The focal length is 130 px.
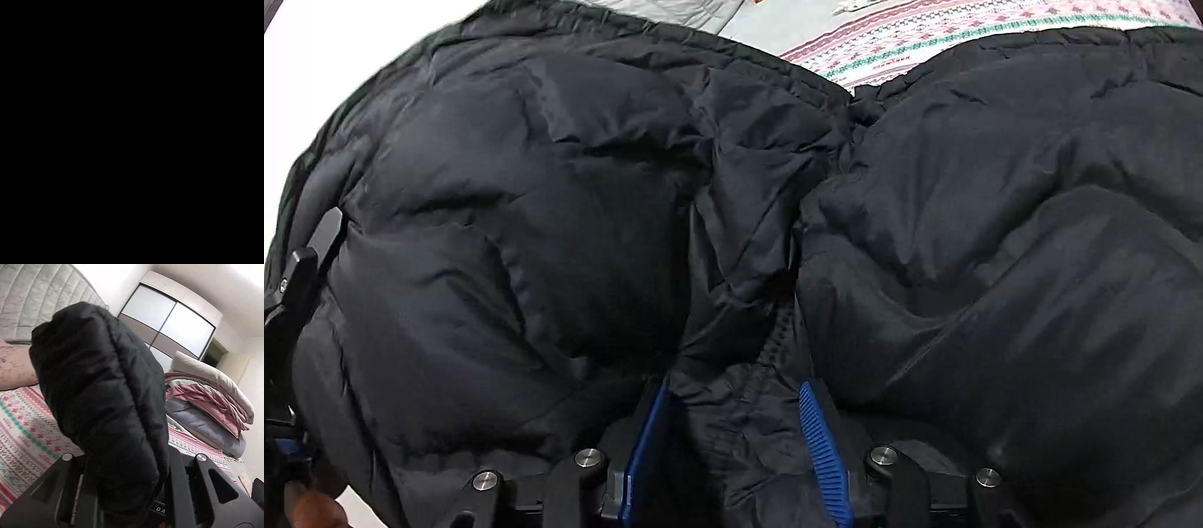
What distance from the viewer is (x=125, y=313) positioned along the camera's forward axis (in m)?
1.620

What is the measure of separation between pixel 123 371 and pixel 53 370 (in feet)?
0.135

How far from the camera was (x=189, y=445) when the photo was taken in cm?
59.7

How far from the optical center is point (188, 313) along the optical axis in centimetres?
156.8

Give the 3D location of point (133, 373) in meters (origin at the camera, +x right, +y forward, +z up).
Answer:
(0.001, 0.068, 0.012)

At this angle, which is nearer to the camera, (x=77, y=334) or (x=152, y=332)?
(x=77, y=334)

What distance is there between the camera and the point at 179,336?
171.2cm

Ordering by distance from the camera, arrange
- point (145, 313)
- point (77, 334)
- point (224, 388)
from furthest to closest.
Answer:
point (145, 313) > point (224, 388) > point (77, 334)

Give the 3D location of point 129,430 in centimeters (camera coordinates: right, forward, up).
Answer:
(-0.1, 6.3, -1.8)

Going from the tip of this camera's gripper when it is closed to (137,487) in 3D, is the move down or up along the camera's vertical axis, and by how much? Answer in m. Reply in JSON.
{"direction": "down", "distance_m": 0.023}

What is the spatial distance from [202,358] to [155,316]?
1.024 m

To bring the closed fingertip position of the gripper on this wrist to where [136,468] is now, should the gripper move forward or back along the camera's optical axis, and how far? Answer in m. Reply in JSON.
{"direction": "back", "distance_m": 0.069}

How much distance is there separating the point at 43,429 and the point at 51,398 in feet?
0.841

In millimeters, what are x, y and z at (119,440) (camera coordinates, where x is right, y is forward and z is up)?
(-7, 62, -23)

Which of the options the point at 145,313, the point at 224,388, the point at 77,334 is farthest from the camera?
the point at 145,313

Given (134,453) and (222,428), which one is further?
(222,428)

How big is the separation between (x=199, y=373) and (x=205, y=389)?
0.114 metres

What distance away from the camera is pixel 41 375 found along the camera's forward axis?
64 mm

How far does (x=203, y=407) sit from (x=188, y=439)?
0.759 ft

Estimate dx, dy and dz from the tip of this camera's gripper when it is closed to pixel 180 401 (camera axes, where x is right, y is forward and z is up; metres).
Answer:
(0.300, 0.601, 0.002)

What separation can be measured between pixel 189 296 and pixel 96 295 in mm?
1638

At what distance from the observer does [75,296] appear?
626 mm

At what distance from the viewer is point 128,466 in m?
0.062

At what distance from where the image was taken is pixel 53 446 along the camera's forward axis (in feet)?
0.739

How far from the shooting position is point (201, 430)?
0.721 meters

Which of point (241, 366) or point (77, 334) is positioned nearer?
point (77, 334)

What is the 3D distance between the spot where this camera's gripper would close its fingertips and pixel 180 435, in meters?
0.615
